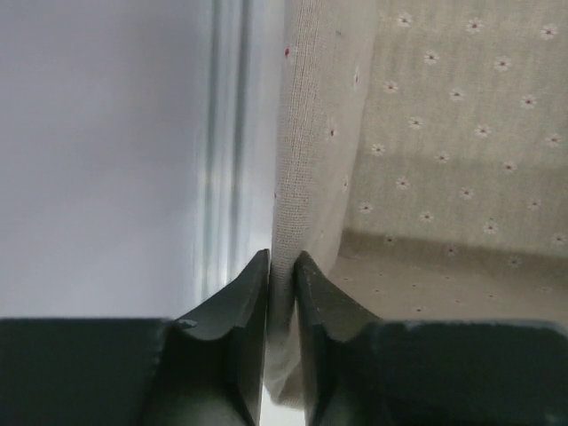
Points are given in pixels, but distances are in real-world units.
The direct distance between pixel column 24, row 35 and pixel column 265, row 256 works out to 342 millimeters.
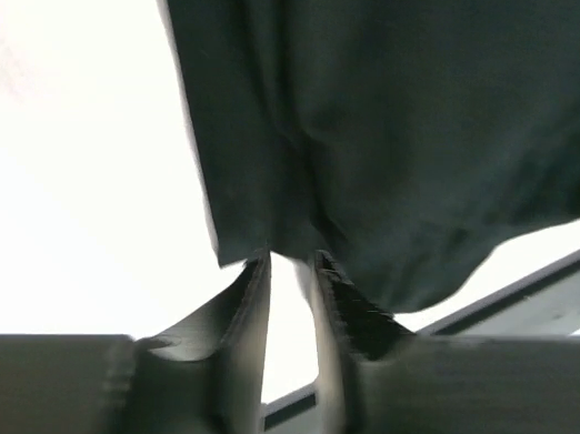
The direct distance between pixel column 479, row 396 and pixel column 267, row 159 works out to 134 millimeters.
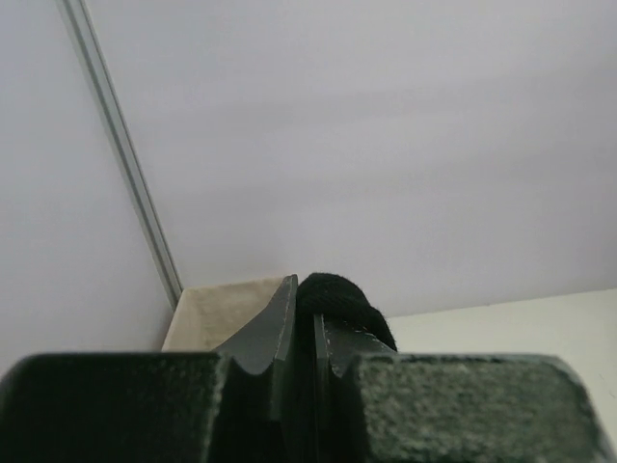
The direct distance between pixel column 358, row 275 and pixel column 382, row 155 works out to 294 millimeters.
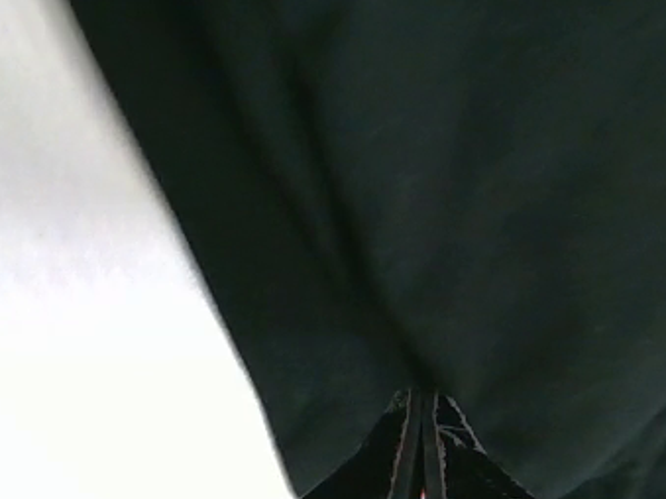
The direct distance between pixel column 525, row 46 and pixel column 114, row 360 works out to 100 millimeters.
